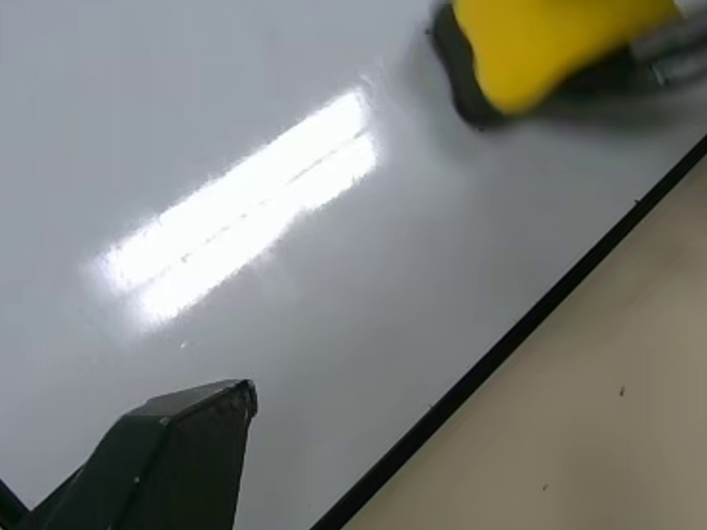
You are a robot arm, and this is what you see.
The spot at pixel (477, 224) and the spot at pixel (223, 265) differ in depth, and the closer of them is the spot at pixel (223, 265).
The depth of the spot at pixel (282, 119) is 18.3 cm.
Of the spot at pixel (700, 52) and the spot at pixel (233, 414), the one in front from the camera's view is the spot at pixel (233, 414).
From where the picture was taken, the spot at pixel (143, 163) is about 16.7 cm away.
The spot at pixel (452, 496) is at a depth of 16.9 cm.
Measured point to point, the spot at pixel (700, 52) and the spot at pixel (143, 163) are 13.7 cm apart.
